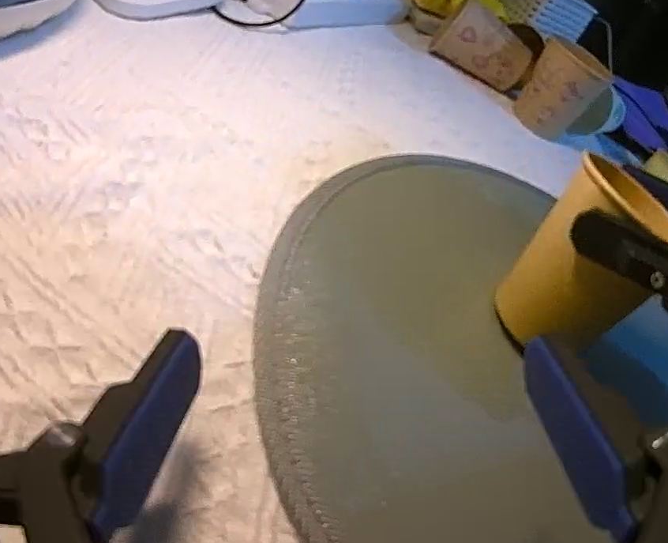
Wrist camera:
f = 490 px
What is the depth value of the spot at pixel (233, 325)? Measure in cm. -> 16.1
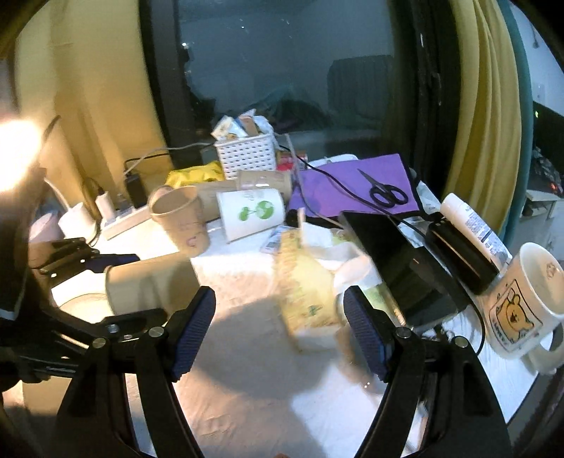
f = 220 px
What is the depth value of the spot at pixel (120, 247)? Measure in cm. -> 33.5
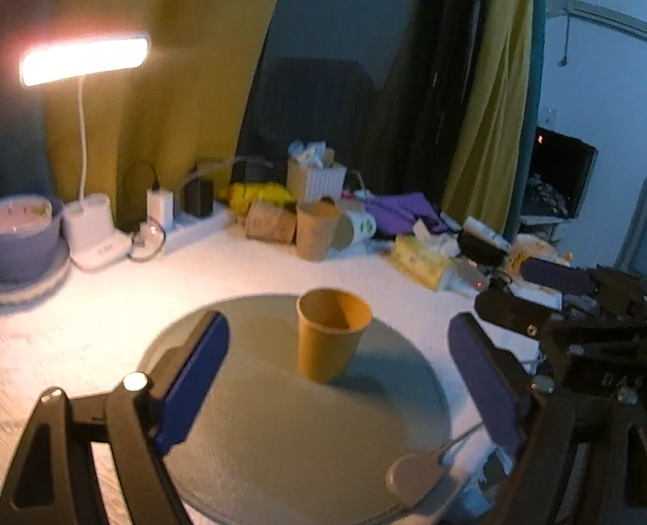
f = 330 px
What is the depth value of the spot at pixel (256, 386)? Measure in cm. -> 29.8
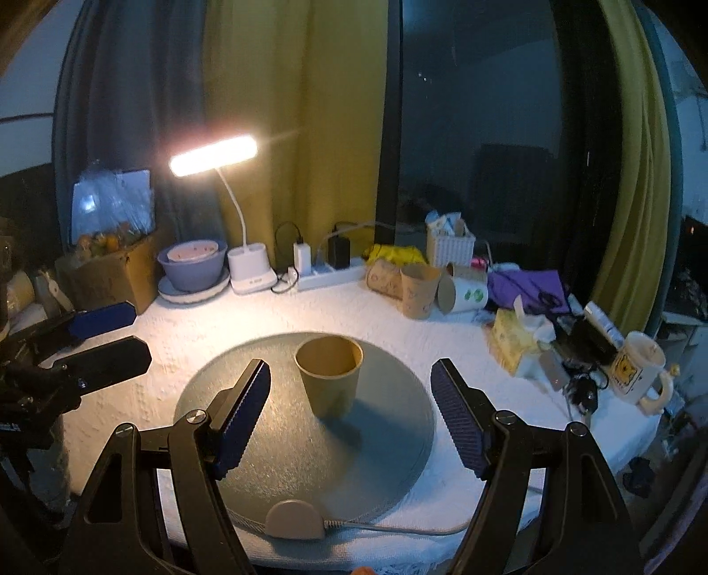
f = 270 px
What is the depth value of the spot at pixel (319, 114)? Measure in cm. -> 46.7
